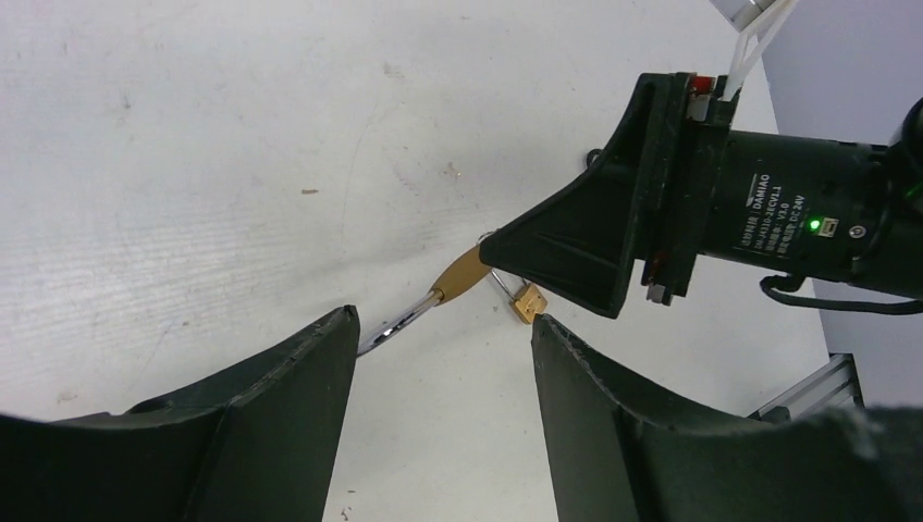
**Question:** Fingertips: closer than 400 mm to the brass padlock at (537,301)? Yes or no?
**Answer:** Yes

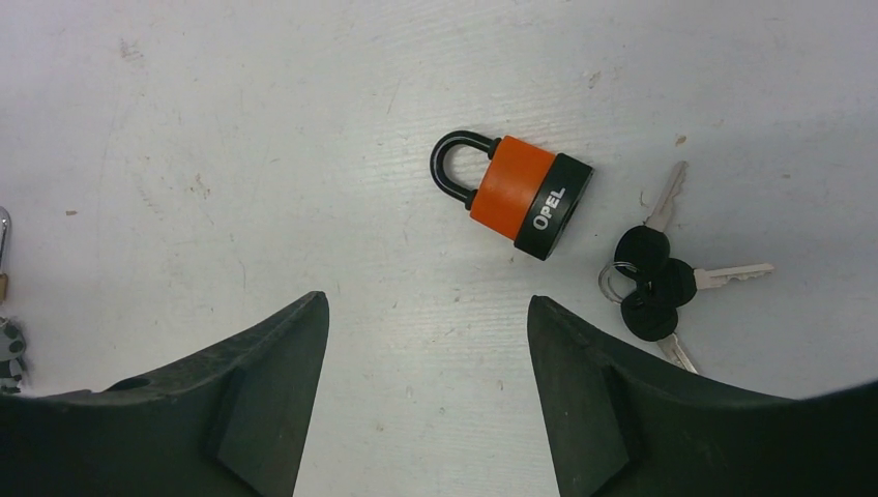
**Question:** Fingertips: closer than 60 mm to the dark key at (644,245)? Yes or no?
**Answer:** No

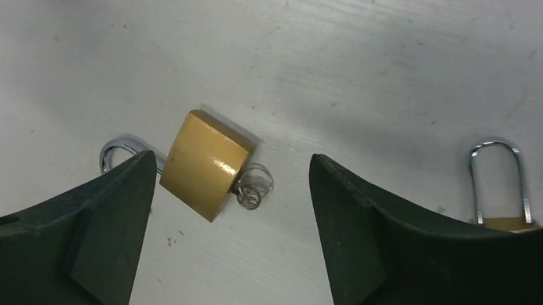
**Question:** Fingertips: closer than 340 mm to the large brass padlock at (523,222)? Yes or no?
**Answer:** Yes

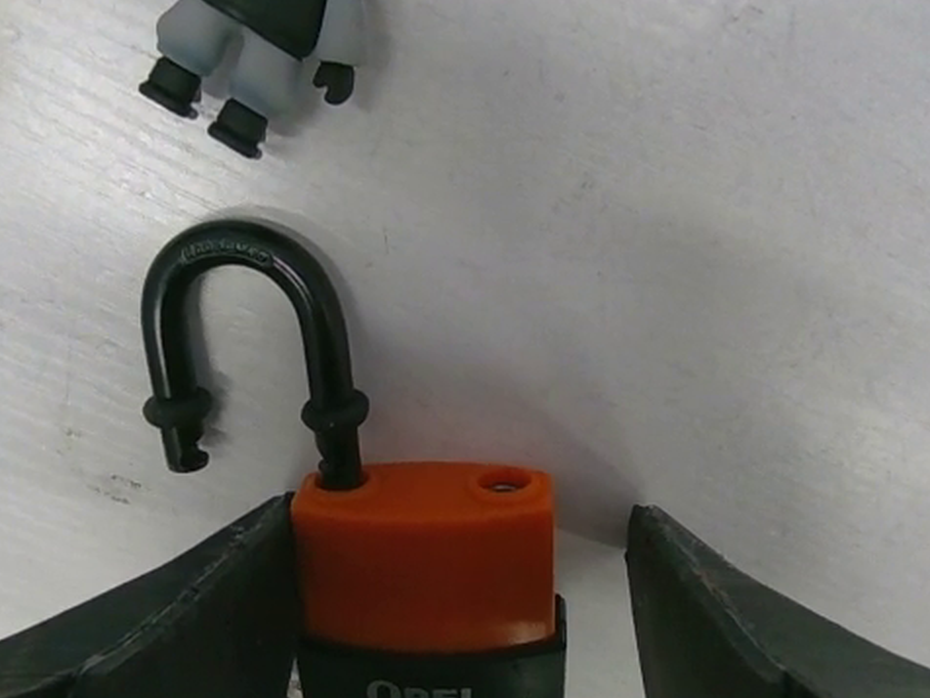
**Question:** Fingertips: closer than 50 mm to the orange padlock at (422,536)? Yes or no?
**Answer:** Yes

